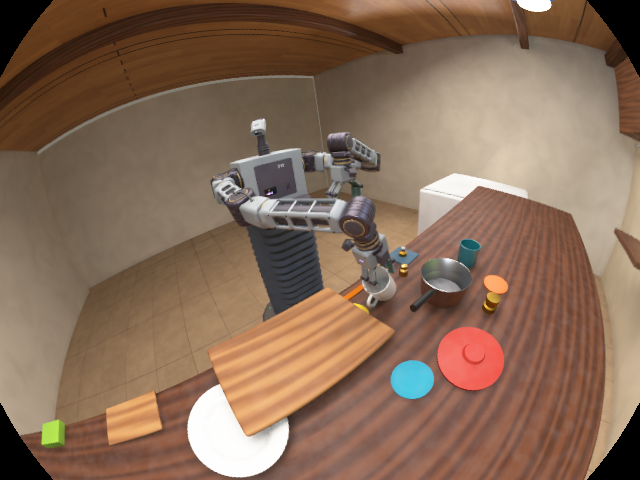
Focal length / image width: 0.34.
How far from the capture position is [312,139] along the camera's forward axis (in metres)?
4.921

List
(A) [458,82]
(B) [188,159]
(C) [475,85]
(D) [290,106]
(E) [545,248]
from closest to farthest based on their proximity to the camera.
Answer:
1. (E) [545,248]
2. (C) [475,85]
3. (A) [458,82]
4. (B) [188,159]
5. (D) [290,106]

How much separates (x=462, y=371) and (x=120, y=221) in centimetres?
482.4

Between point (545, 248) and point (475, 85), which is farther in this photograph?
point (475, 85)

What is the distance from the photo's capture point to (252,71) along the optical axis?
305.9 centimetres

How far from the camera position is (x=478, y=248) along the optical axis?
0.716 m

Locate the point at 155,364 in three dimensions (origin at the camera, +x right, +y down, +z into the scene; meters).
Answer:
(-1.527, 1.156, 1.358)

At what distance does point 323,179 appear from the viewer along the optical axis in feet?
18.094

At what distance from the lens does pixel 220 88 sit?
10.573 ft

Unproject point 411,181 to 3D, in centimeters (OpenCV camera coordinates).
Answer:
(161.6, -103.3, 349.3)

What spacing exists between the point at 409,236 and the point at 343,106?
3.045 metres

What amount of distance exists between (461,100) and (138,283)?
18.534 ft

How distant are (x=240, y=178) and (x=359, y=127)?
3.718 meters

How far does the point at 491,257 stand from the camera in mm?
752

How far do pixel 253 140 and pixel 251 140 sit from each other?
45 millimetres

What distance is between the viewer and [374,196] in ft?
14.272

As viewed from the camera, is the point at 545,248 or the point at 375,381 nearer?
the point at 375,381

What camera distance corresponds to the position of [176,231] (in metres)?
3.649

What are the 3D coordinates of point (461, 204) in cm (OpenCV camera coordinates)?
(101.4, -25.4, 130.7)

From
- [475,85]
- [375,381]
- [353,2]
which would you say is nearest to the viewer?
[375,381]

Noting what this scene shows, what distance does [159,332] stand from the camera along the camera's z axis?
1720 millimetres

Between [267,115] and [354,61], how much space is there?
2151mm

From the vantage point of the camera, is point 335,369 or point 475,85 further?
point 475,85
